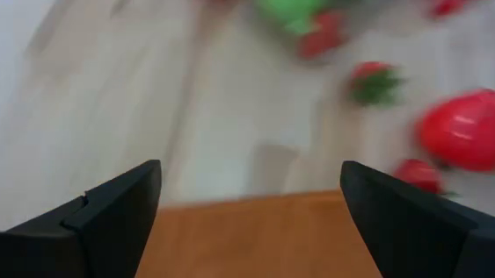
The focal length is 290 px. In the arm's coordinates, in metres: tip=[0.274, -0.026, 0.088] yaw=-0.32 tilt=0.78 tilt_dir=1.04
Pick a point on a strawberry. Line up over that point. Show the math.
Strawberry: at (375, 81)
Going straight down, the gripper lands at: (218, 201)
Gap right in the image: about 0.118 m
Gap up in the image: about 0.090 m
Image right, in the arm's axes = (cos(yaw), sin(yaw)) = (cos(-0.32), sin(-0.32)) = (0.949, -0.315)
Image up, in the arm's axes = (-sin(yaw), cos(yaw)) = (0.315, 0.949)
Move = gap right * image right + gap up * image up = 0.118 * (0.949, -0.315) + 0.090 * (0.315, 0.949) = (0.140, 0.048) m
Goal = tip + move = (0.274, -0.026) + (0.140, 0.048) = (0.414, 0.022) m
Length of the move = sqrt(0.140^2 + 0.048^2) = 0.148 m
Lined up before moving (within 0.02 m)? 0.148 >= 0.02, so no
